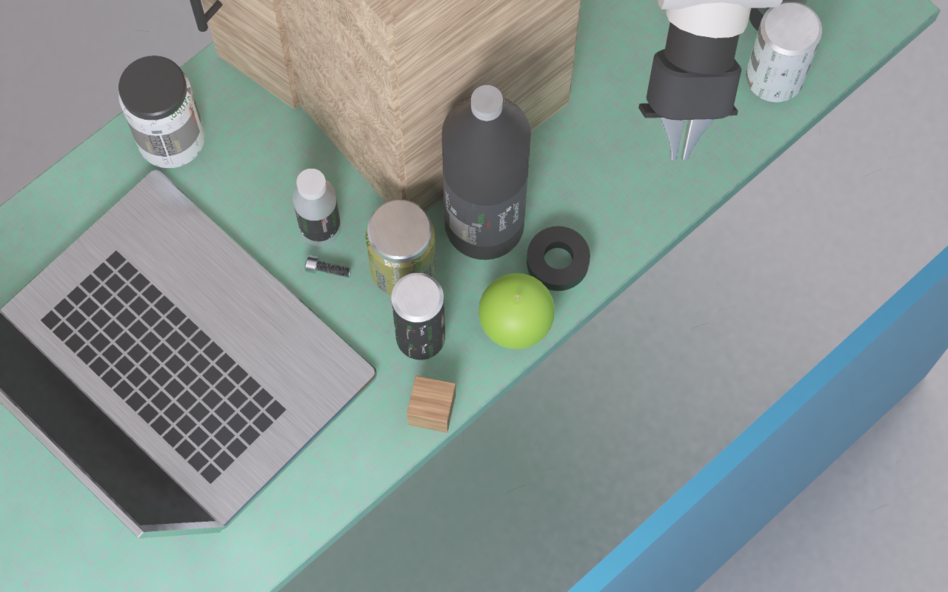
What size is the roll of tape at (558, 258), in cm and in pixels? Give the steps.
Real size ≈ 7.2 cm
Edges: (558, 226), (558, 290)
Apparent size = 290 − 226 = 64 px
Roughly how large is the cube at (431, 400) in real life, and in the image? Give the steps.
Real size ≈ 5.1 cm
Edges: (426, 428), (436, 380)
Apparent size = √((436 − 426)² + (428 − 380)²) = 49 px
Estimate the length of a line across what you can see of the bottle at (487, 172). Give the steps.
Real size ≈ 8.4 cm
Edges: (443, 172), (527, 172)
Apparent size = 527 − 443 = 84 px
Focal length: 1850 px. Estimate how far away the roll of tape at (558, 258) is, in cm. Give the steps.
Distance = focal length × real size / apparent size = 1850 × 7.2 / 64 = 208.1 cm
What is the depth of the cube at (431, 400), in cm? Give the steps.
Distance = focal length × real size / apparent size = 1850 × 5.1 / 49 = 192.6 cm
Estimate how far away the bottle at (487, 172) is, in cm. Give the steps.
Distance = focal length × real size / apparent size = 1850 × 8.4 / 84 = 185.0 cm
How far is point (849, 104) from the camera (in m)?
3.050
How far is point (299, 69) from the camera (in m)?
1.977
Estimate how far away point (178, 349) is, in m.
1.977
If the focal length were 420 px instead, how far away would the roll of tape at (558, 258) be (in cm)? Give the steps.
Distance = focal length × real size / apparent size = 420 × 7.2 / 64 = 47.2 cm
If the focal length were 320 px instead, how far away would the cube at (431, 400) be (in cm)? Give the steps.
Distance = focal length × real size / apparent size = 320 × 5.1 / 49 = 33.3 cm
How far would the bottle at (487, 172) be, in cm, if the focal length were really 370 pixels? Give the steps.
Distance = focal length × real size / apparent size = 370 × 8.4 / 84 = 37.0 cm
